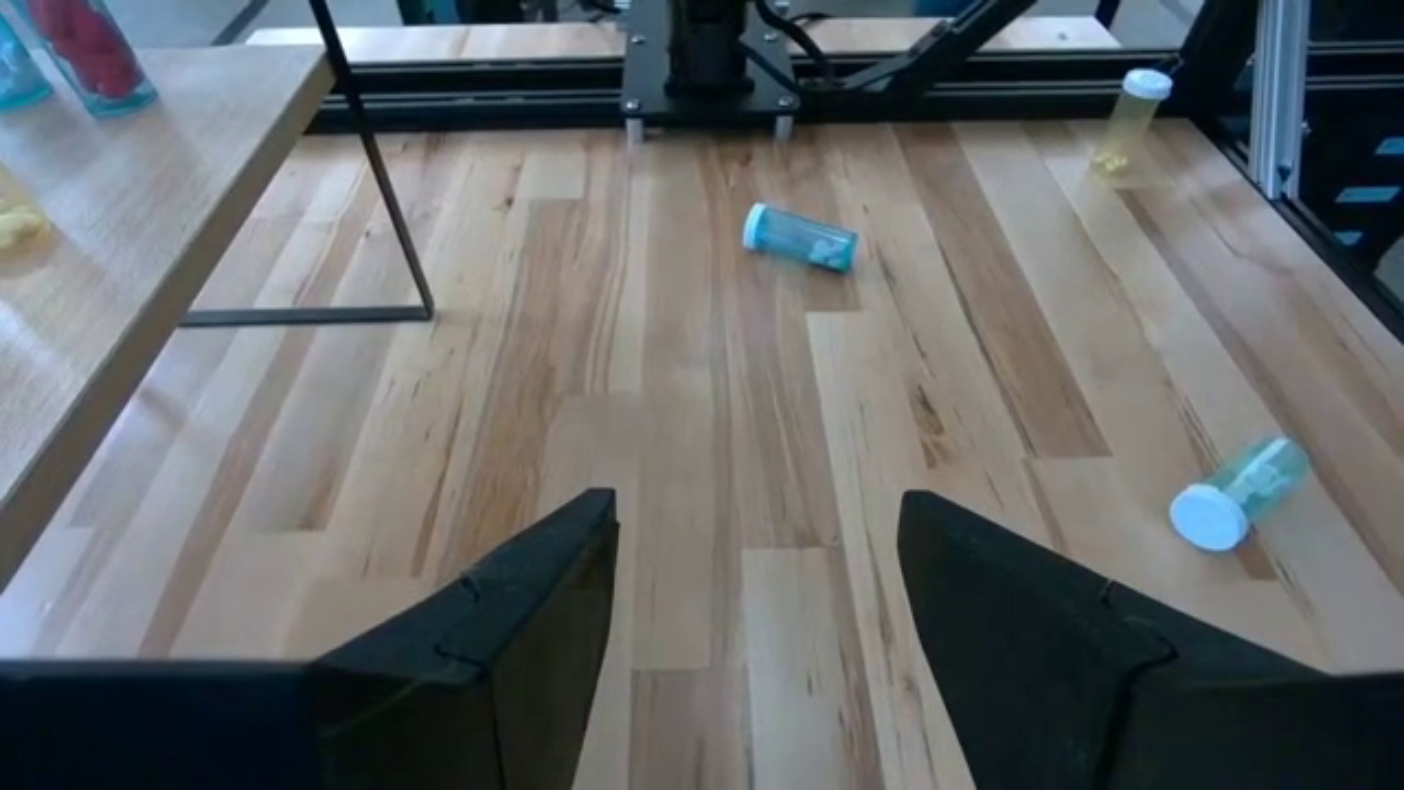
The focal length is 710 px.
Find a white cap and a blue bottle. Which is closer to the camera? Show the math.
White cap: at (1207, 514), depth ~ 28.8 cm
Blue bottle: at (782, 233), depth ~ 41.0 cm
Depths: 28.8 < 41.0
Closer to the camera: white cap
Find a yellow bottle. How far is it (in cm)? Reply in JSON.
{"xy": [1148, 86], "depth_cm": 43.4}
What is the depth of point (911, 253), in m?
0.424
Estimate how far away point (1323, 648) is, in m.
0.270
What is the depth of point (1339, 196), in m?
0.564
